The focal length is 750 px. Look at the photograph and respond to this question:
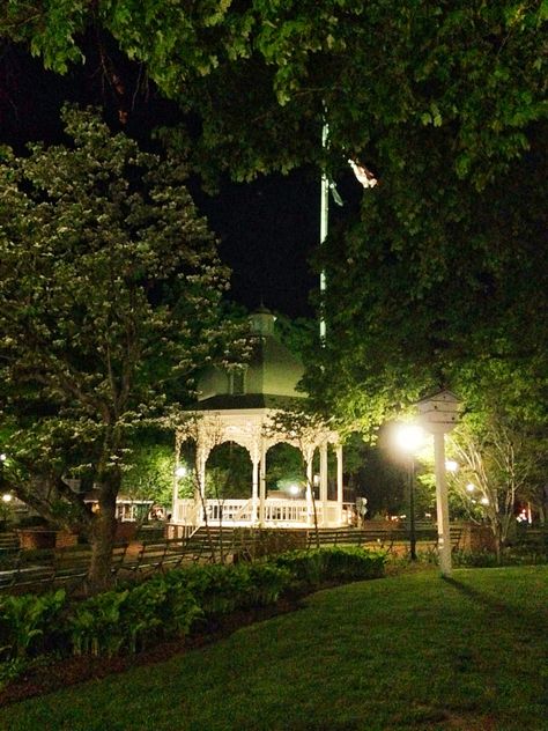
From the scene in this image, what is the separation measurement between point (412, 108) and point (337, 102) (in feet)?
3.19

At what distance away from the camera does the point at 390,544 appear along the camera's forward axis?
23688 millimetres

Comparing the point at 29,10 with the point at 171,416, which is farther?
the point at 171,416

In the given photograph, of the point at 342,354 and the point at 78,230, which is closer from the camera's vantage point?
the point at 78,230

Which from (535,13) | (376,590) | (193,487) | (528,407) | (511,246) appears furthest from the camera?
(193,487)

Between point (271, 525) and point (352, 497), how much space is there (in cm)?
2371

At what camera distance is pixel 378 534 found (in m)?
22.6

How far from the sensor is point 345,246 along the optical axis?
46.2 ft

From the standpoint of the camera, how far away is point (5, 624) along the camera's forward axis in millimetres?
8242

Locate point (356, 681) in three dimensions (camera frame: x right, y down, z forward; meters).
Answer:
(0.71, 2.72, 6.43)

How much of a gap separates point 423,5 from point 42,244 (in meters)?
7.99

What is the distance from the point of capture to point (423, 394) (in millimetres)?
17156

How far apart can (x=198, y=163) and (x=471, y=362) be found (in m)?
7.08

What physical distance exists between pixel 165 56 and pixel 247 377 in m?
25.1

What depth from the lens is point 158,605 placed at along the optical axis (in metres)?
9.09

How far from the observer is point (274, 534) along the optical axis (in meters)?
19.4

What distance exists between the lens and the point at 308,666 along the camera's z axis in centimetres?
712

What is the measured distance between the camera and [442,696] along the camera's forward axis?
19.2ft

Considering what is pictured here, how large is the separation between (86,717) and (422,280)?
7.54m

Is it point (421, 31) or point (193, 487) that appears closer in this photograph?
point (421, 31)

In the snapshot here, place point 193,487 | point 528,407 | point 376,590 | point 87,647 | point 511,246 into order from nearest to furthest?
point 87,647
point 511,246
point 376,590
point 528,407
point 193,487

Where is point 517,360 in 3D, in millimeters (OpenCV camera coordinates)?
(4526, -97, 13914)

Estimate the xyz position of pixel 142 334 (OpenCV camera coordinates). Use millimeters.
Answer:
(-2435, -568, 13883)
